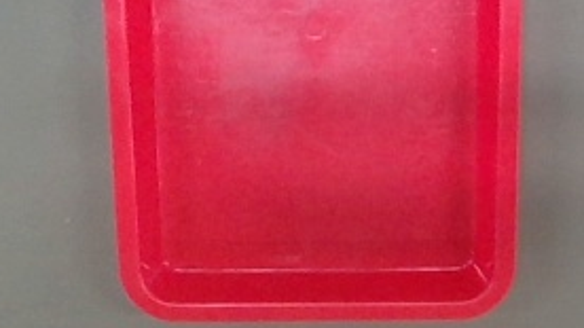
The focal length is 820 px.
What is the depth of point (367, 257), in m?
0.57
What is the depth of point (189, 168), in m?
0.56
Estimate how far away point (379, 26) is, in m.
0.55
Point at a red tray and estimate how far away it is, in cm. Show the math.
Location: (312, 66)
Edges: (108, 64), (519, 64)
Span in pixels = 519 - 108 = 411 px
Real span: about 26.2 cm
Distance = focal length * real span / span in pixels = 820 * 26.2 / 411 = 52.3 cm
